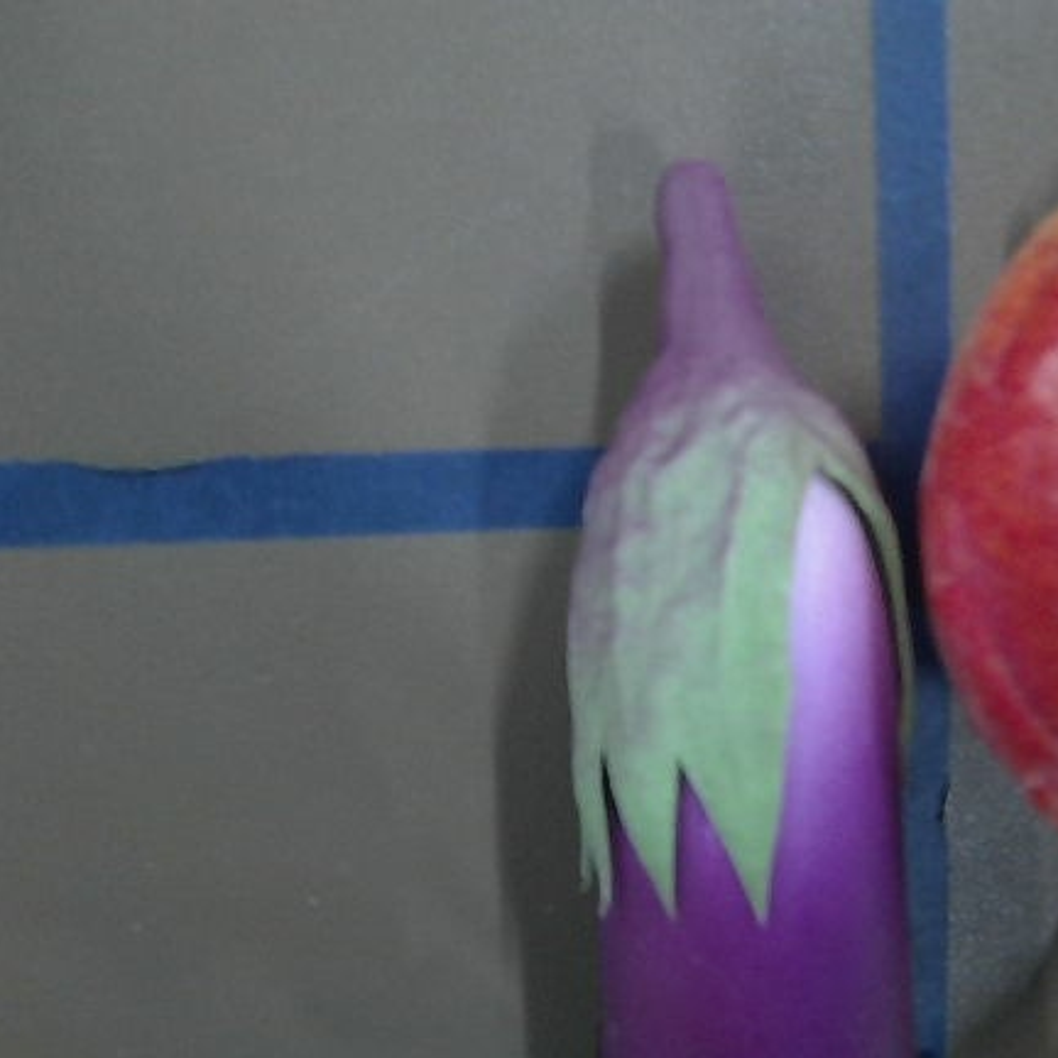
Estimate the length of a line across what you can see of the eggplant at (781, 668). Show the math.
True size ≈ 3.7 cm
Endpoints: (569, 672), (909, 666)
Apparent size = sqrt((909 - 569)^2 + (672 - 666)^2) = 340 px
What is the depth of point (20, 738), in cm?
13.3
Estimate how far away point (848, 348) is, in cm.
14.5
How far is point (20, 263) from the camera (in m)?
0.13
